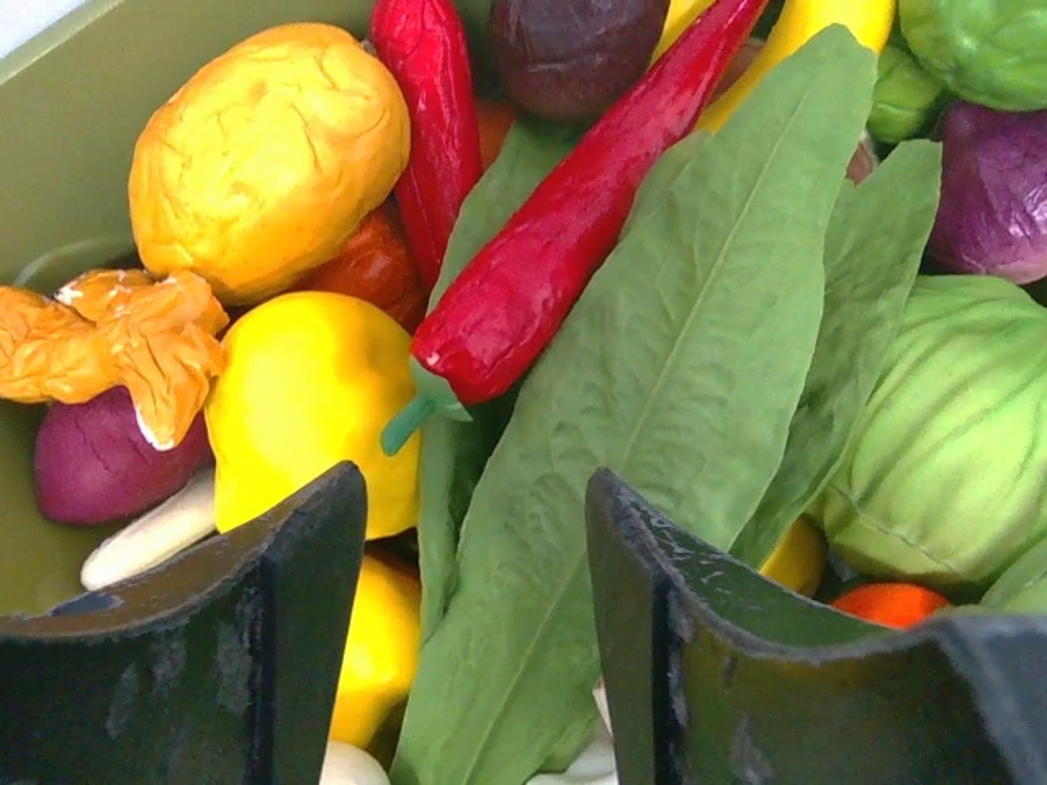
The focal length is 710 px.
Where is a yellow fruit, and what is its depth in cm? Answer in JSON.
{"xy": [270, 154], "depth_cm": 17.4}
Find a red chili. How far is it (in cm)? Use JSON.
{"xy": [444, 121], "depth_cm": 20.5}
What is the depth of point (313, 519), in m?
0.111
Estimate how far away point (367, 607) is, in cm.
21.5
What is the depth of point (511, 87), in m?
0.216
